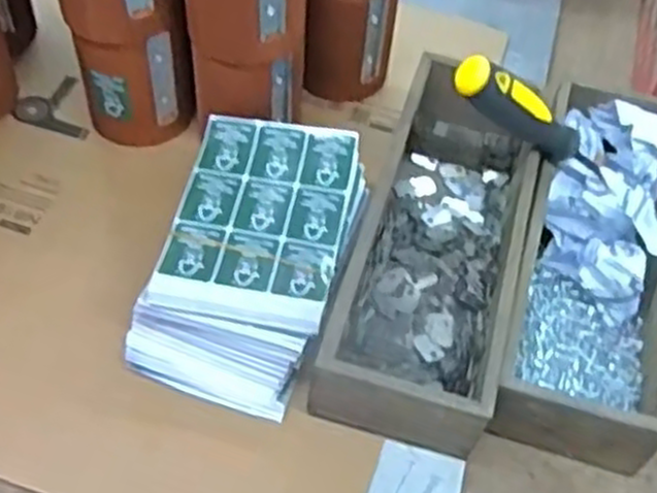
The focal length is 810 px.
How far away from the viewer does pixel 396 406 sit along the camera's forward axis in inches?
17.78

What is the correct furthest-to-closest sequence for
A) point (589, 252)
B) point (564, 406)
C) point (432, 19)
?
point (432, 19) > point (589, 252) > point (564, 406)

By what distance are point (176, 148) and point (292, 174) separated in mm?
129

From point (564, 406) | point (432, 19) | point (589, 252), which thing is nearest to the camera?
point (564, 406)

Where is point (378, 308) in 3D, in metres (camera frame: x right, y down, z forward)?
(0.031, 0.039, 0.508)

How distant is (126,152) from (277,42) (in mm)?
154

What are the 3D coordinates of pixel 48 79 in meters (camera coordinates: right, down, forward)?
(-0.225, -0.134, 0.658)

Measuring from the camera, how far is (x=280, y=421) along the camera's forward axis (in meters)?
0.491

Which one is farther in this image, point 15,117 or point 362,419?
point 15,117

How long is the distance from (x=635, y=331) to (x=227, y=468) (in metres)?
0.278

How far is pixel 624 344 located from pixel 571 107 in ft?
0.647

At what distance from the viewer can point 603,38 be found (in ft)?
2.436

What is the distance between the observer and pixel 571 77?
2.314 feet

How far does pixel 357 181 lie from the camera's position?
53.6 cm

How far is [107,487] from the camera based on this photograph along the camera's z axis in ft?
1.573

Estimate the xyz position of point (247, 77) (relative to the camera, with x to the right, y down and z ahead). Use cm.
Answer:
(-5.6, -11.5, 55.7)

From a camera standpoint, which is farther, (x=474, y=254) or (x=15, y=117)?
(x=15, y=117)

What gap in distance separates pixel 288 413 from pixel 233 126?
19.4 cm

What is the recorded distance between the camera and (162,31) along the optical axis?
21.62 inches

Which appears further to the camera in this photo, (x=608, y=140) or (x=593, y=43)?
(x=593, y=43)

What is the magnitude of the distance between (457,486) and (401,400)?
7.1 cm

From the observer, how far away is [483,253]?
1.805ft

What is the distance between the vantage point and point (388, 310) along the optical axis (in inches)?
20.03
